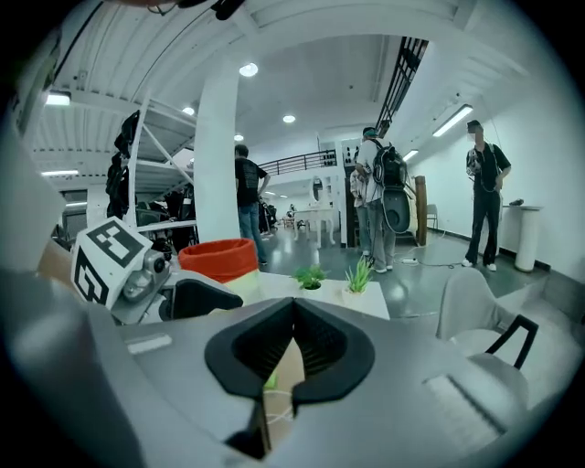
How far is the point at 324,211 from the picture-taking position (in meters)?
2.650

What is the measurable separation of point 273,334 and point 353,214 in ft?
8.361

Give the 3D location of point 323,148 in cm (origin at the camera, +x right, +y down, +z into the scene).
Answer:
(143.7, -427.2, 648.5)

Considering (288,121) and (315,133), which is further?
(315,133)

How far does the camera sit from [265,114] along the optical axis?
480.1cm

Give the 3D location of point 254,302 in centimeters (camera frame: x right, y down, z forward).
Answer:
(-9.7, 17.1, 30.1)

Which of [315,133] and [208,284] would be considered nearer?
[208,284]

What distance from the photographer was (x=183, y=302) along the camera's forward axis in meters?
0.142

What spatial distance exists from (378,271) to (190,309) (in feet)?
5.758

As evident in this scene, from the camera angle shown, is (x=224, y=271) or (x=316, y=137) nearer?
(x=224, y=271)

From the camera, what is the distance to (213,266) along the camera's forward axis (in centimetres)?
23.5

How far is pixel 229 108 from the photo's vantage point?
90.0 centimetres

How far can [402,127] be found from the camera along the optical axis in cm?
208.8

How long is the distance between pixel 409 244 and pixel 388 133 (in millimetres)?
2838

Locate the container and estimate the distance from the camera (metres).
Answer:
(218, 260), 0.239 metres

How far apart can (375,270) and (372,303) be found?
4.755 ft

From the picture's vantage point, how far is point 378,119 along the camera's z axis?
10.990ft

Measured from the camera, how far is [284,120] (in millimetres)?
5031
